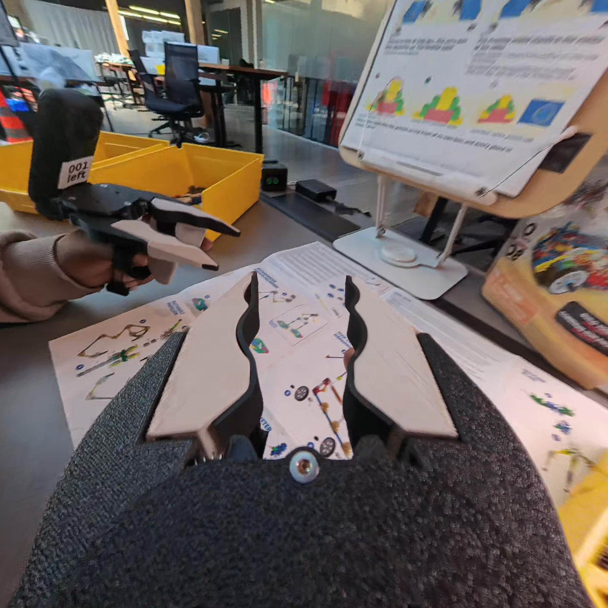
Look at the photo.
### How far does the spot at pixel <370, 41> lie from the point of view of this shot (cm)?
367.0 cm

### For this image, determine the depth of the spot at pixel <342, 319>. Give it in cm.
35.8 cm

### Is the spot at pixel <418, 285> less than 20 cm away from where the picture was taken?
No

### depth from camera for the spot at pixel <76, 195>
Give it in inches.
9.8 in

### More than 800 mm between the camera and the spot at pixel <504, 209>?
No

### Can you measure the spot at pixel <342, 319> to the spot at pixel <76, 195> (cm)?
32.4 cm

